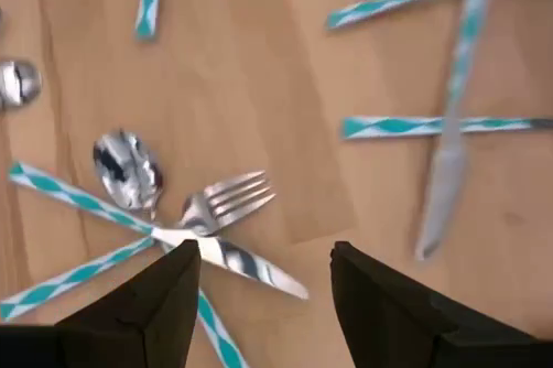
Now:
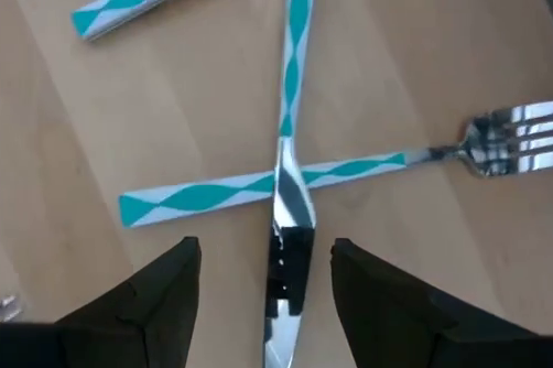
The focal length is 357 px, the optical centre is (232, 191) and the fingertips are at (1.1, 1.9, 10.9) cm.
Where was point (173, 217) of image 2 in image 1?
[376, 135]
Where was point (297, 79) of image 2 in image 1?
[469, 65]
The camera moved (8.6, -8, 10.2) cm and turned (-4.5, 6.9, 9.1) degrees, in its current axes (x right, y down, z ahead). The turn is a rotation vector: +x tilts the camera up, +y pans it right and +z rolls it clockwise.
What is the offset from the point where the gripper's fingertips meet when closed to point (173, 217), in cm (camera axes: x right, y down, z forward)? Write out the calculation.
In image 1: (376, 135)
Lens distortion: small
Without the rotation = (376, 135) rotated by (4.5, -6.9, -9.1) degrees = (318, 90)
Shift in x = 318 - 173 = 145 px
Pixels from centre = 318 - 232 = 86 px
Depth = (focal length * move right - pixels from centre * move ahead) / shift = (357 * 8.6 - 86 * 10.2) / 145 = (3070.2 - 877.2) / 145 = 2193 / 145 = 15.1 cm
Right of the camera = (x - centre x) * depth / focal length = (173 - 232) * 15.1 / 357 = -2.5 cm
Down from the camera = (y - centre y) * depth / focal length = (217 - 191) * 15.1 / 357 = 1.1 cm
From the fingertips = (right, down, depth) - fingertips = (-2.5, 1.1, 15.1) - (1.1, 1.9, 10.9) = (-3.6, -0.8, 4.2) cm
Would closing now pinch that exact spot? no
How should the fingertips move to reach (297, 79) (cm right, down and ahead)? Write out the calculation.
In image 1: (469, 65)
Lens distortion: small
Without the rotation = (469, 65) rotated by (4.5, -6.9, -9.1) degrees = (395, 10)
Shift in x = 395 - 297 = 98 px
Pixels from centre = 395 - 232 = 163 px
Depth = (focal length * move right - pixels from centre * move ahead) / shift = (357 * 8.6 - 163 * 10.2) / 98 = (3070.2 - 1662.6) / 98 = 1407.6 / 98 = 14.4 cm
Right of the camera = (x - centre x) * depth / focal length = (297 - 232) * 14.4 / 357 = 2.6 cm
Down from the camera = (y - centre y) * depth / focal length = (79 - 191) * 14.4 / 357 = -4.5 cm
From the fingertips = (right, down, depth) - fingertips = (2.6, -4.5, 14.4) - (1.1, 1.9, 10.9) = (1.5, -6.4, 3.5) cm
Would closing now pinch that exact spot? no
